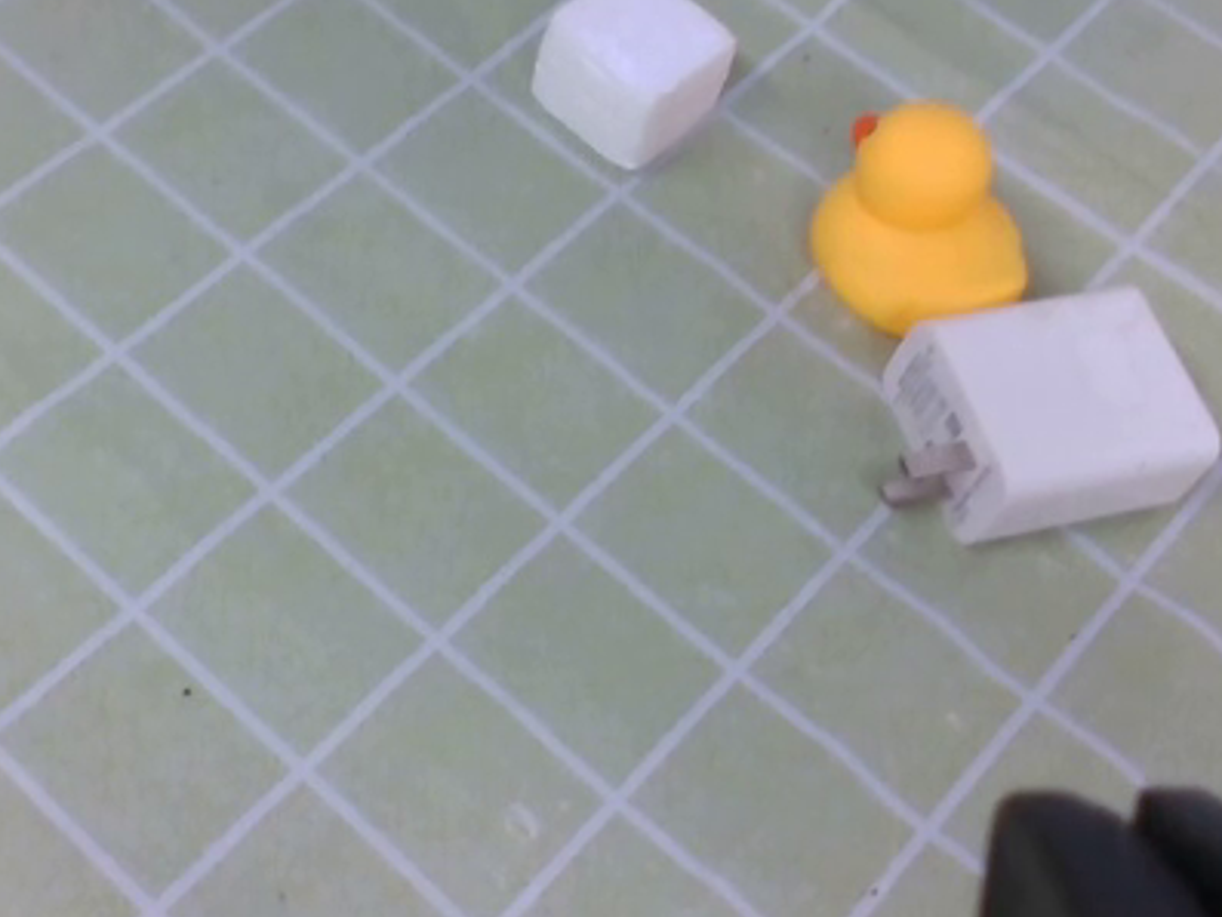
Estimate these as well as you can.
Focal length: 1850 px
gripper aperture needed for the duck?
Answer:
about 43 mm
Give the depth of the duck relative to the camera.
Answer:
about 429 mm
